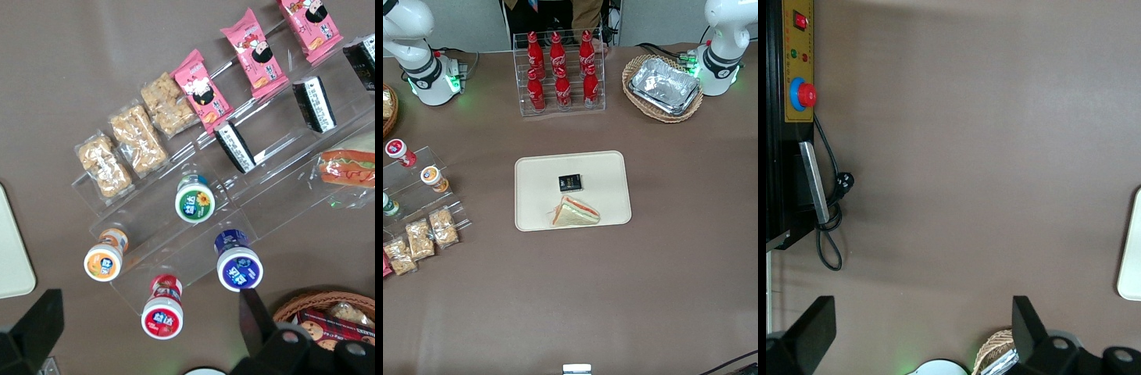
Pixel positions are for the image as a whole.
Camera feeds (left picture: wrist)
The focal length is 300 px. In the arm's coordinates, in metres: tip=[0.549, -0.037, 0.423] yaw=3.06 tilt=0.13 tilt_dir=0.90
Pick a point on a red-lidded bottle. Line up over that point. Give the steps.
Red-lidded bottle: at (162, 315)
Spot straight below the gripper: (185, 162)
Gap right in the image ≈ -0.022 m
Gap up in the image ≈ -0.163 m
Image right, in the arm's axes = (cos(yaw), sin(yaw)) = (cos(3.06), sin(3.06)) = (-0.997, 0.082)
Image up, in the arm's axes = (-sin(yaw), cos(yaw)) = (-0.082, -0.997)
Move = gap right × image right + gap up × image up = -0.022 × (-0.997, 0.082) + (-0.163) × (-0.082, -0.997) = (0.035, 0.161) m
Target = tip + move = (0.549, -0.037) + (0.035, 0.161) = (0.584, 0.124) m
Length of the move = √(0.035² + 0.161²) = 0.165 m
Already lined up (within 0.02 m)? 0.165 ≥ 0.02, so no
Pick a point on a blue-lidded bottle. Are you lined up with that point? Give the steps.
Blue-lidded bottle: at (238, 265)
Spot straight below the gripper: (185, 162)
Gap right in the image ≈ 0.072 m
Gap up in the image ≈ -0.091 m
Image right, in the arm's axes = (cos(yaw), sin(yaw)) = (cos(3.06), sin(3.06)) = (-0.997, 0.082)
Image up, in the arm's axes = (-sin(yaw), cos(yaw)) = (-0.082, -0.997)
Move = gap right × image right + gap up × image up = 0.072 × (-0.997, 0.082) + (-0.091) × (-0.082, -0.997) = (-0.064, 0.097) m
Target = tip + move = (0.549, -0.037) + (-0.064, 0.097) = (0.485, 0.060) m
Length of the move = √((-0.064)² + 0.097²) = 0.116 m
Lined up (within 0.02 m)? 0.116 ≥ 0.02, so no
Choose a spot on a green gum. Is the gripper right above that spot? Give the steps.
Green gum: at (195, 200)
Spot straight below the gripper: (185, 162)
Gap right in the image ≈ 0.019 m
Gap up in the image ≈ -0.027 m
Image right, in the arm's axes = (cos(yaw), sin(yaw)) = (cos(3.06), sin(3.06)) = (-0.997, 0.082)
Image up, in the arm's axes = (-sin(yaw), cos(yaw)) = (-0.082, -0.997)
Move = gap right × image right + gap up × image up = 0.019 × (-0.997, 0.082) + (-0.027) × (-0.082, -0.997) = (-0.017, 0.028) m
Target = tip + move = (0.549, -0.037) + (-0.017, 0.028) = (0.532, -0.009) m
Length of the move = √((-0.017)² + 0.028²) = 0.033 m
Lined up (within 0.02 m)? 0.033 ≥ 0.02, so no
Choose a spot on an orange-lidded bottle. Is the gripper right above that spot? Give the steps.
Orange-lidded bottle: at (104, 260)
Spot straight below the gripper: (185, 162)
Gap right in the image ≈ -0.114 m
Gap up in the image ≈ -0.119 m
Image right, in the arm's axes = (cos(yaw), sin(yaw)) = (cos(3.06), sin(3.06)) = (-0.997, 0.082)
Image up, in the arm's axes = (-sin(yaw), cos(yaw)) = (-0.082, -0.997)
Move = gap right × image right + gap up × image up = -0.114 × (-0.997, 0.082) + (-0.119) × (-0.082, -0.997) = (0.123, 0.109) m
Target = tip + move = (0.549, -0.037) + (0.123, 0.109) = (0.672, 0.072) m
Length of the move = √(0.123² + 0.109²) = 0.164 m
Lined up (within 0.02 m)? 0.164 ≥ 0.02, so no
